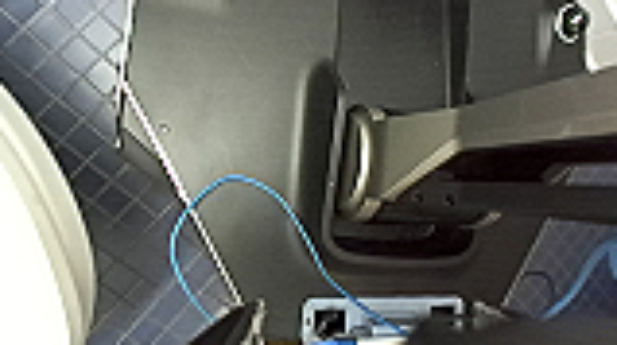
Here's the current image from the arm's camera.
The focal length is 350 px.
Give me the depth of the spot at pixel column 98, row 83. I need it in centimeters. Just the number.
36.7
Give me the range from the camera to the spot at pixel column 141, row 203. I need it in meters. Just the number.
0.406
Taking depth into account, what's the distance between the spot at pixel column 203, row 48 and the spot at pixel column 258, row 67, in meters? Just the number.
0.059
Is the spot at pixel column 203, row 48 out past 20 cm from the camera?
Yes
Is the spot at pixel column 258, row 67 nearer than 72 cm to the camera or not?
Yes
